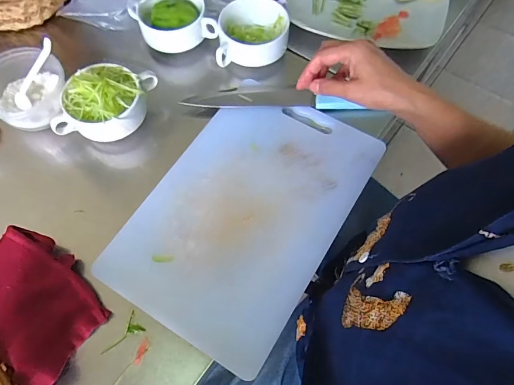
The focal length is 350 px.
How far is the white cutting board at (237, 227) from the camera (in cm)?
43.9
